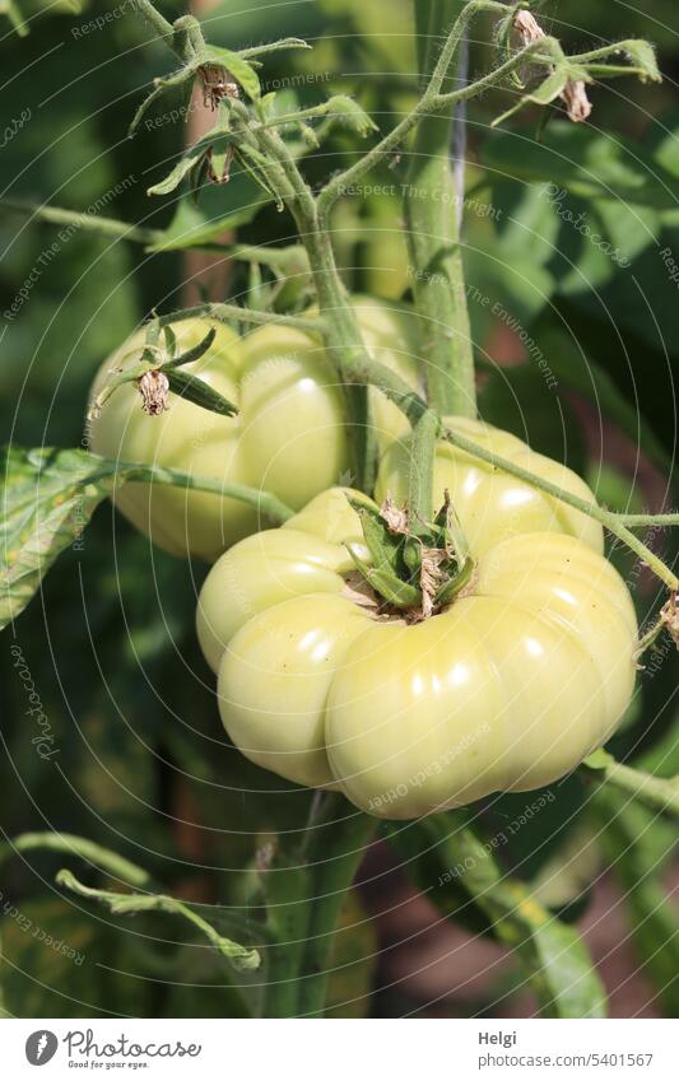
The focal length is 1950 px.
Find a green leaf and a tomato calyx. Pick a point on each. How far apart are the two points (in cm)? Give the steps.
Green leaf: pixel (166, 905), depth ≈ 50.6 cm
Tomato calyx: pixel (412, 560), depth ≈ 45.3 cm
Offset in the image plane ≈ 10.9 cm
Depth offset = 50.6 − 45.3 = 5.3 cm
Straight-line distance = √(offset in the image plane² + depth offset²) = √(10.9² + 5.3²) = 12.1 cm
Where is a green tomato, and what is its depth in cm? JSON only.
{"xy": [427, 671], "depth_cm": 43.8}
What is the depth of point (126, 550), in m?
0.695
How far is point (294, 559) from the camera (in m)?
0.471
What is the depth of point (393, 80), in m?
0.615
